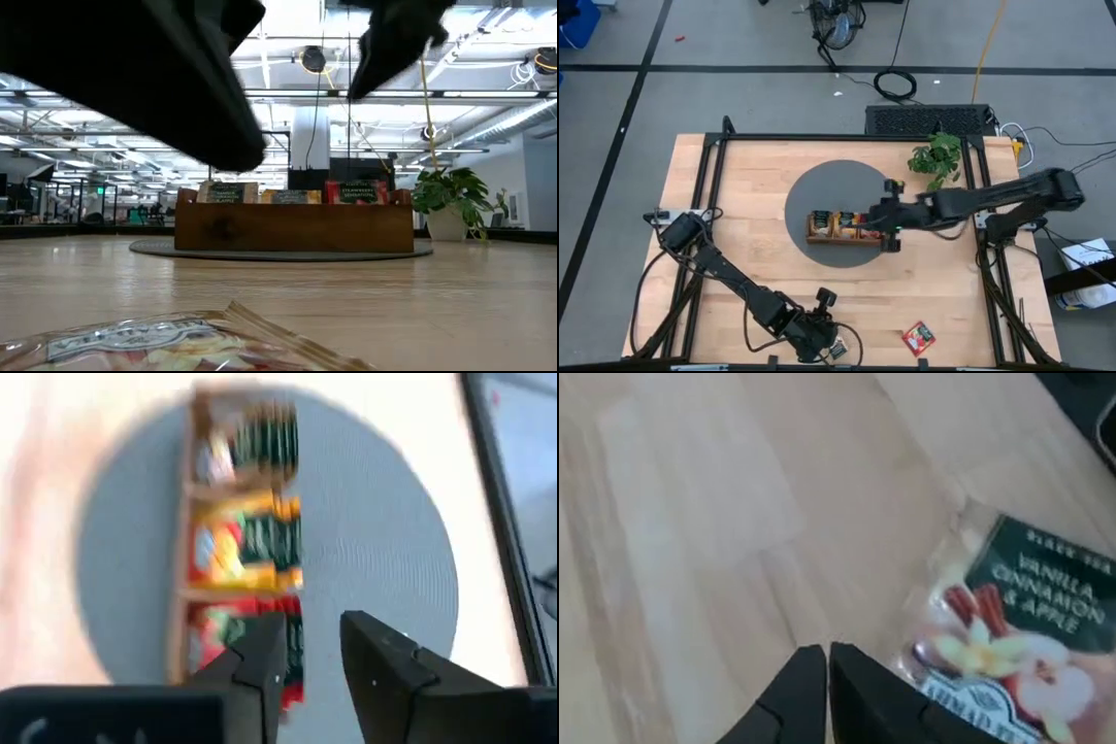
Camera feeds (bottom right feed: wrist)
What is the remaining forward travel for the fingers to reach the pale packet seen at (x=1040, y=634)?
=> 21 millimeters
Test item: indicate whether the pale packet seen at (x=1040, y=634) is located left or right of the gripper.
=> right
